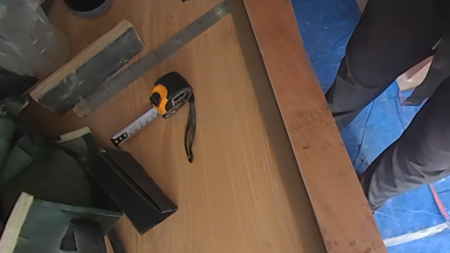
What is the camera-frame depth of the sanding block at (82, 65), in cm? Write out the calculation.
Edge pixels: (42, 105), (136, 32)
Real span across the line of sight: about 18.6 cm
Apparent span = sqrt((136 - 42)^2 + (105 - 32)^2) = 119 px
Focal length: about 270 px
Depth = focal length * real span / apparent span = 270 * 18.6 / 119 = 42.2 cm
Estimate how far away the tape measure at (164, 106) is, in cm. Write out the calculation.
Edge pixels: (188, 82), (188, 161)
Real span across the line of sight: about 11.6 cm
Apparent span = 161 - 82 = 79 px
Depth = focal length * real span / apparent span = 270 * 11.6 / 79 = 39.6 cm
